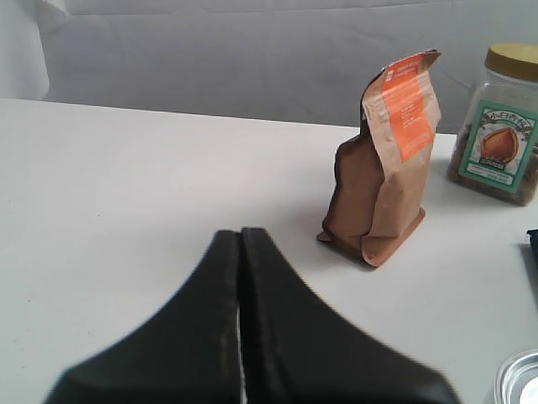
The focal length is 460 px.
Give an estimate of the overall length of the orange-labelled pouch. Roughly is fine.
I'd say 7 inches.
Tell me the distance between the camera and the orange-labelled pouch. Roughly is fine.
Looks like 14 inches.
